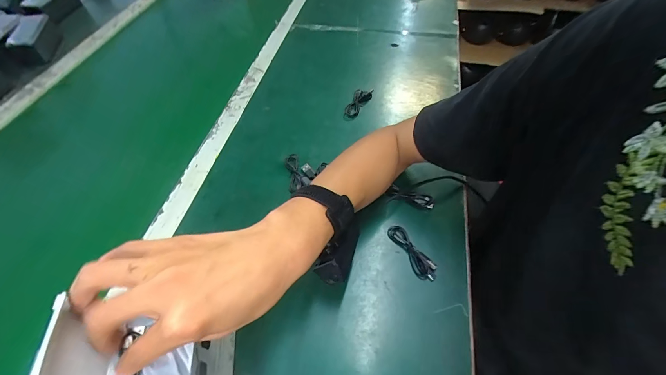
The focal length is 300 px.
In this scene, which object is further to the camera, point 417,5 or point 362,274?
point 417,5

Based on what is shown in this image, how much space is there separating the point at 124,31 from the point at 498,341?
1069 mm

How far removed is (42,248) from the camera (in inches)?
27.43

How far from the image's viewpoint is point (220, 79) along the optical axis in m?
1.353

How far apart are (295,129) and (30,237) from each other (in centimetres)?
67.3

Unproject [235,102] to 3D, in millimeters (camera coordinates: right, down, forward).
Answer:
(-189, -165, 584)

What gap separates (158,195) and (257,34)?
2.284 ft

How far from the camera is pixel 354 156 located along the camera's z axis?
0.354 metres

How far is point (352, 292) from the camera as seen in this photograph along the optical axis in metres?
0.366

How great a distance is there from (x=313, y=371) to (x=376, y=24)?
710 millimetres

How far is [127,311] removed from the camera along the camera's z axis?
0.194 meters

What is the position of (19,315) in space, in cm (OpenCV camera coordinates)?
(-67.2, 27.4, 64.7)

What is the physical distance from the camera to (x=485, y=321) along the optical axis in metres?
0.368

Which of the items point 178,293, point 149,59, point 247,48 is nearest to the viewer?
point 178,293

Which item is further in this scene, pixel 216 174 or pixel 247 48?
pixel 247 48

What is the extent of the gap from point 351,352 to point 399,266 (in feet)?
0.382

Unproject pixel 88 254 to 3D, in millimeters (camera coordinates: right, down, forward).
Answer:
(-628, 173, 773)

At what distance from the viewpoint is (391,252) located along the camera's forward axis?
15.54 inches

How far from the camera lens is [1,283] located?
632 mm

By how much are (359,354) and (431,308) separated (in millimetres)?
98

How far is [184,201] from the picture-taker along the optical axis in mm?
452

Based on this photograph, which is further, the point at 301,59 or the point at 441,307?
the point at 301,59

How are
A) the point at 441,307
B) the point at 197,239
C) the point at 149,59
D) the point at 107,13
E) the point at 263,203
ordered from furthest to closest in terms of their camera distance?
the point at 107,13
the point at 149,59
the point at 263,203
the point at 441,307
the point at 197,239
